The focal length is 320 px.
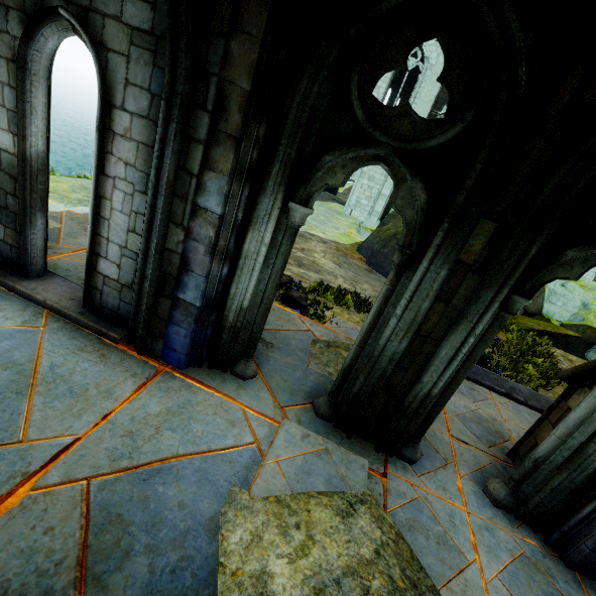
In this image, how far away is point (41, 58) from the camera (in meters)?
3.15

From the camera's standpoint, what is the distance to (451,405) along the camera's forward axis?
5.12 m

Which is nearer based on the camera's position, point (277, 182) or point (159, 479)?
point (159, 479)

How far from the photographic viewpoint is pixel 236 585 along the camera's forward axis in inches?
84.6

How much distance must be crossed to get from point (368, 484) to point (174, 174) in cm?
355

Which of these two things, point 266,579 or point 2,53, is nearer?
point 266,579

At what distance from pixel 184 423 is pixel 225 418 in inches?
16.7

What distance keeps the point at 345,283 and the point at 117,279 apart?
7275 millimetres

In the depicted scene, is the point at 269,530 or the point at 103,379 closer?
the point at 269,530

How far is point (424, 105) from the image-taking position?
62.3 ft

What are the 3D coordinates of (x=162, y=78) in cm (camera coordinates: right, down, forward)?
(-118, -192, 283)

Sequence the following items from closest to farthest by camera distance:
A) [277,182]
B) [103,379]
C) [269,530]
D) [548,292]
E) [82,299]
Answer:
1. [269,530]
2. [277,182]
3. [103,379]
4. [82,299]
5. [548,292]

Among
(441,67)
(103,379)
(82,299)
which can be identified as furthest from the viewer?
(441,67)

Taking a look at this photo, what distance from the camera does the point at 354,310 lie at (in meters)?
7.79

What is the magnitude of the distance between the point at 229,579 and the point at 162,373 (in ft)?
6.86

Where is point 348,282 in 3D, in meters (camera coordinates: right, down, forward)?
(1.59, -0.48, 10.22)

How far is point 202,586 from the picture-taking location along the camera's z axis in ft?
6.96

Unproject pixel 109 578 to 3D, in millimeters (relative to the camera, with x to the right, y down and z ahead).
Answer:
(-1180, 1753, 1998)

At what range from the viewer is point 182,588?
2075 mm

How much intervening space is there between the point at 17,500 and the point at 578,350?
1419 centimetres

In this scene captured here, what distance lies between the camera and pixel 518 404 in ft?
19.7

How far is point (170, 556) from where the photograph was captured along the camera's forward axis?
2204mm

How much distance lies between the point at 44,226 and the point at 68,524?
3338 millimetres
